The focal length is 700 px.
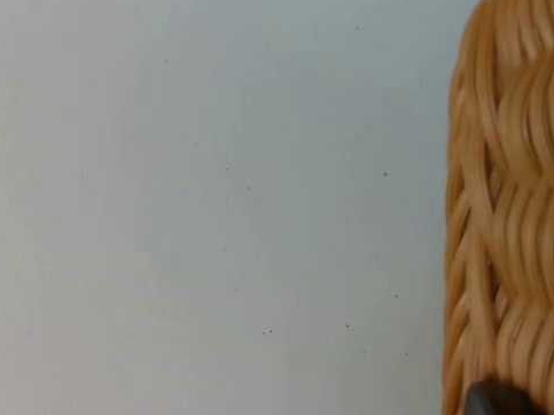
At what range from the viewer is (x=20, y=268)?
237mm

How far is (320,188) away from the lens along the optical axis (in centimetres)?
28.9

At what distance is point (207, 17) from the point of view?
0.927 feet

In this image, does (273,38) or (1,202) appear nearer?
(1,202)

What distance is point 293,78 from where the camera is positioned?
29.4 centimetres

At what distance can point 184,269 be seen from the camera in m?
0.260

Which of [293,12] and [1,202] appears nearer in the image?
[1,202]

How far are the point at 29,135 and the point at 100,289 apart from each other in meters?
0.058

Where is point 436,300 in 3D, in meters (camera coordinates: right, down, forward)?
(0.069, 0.041, 0.303)

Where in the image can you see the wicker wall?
(545, 217)

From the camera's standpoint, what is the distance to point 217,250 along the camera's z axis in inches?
10.48

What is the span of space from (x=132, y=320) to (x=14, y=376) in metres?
0.042

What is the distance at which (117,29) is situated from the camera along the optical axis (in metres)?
0.266

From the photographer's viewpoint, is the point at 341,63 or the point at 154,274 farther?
the point at 341,63

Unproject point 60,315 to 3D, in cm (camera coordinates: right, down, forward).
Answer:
(-7.3, 3.7, 23.9)

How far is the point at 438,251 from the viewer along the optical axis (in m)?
0.308

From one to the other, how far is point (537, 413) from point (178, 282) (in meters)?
0.174

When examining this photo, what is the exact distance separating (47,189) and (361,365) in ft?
0.454
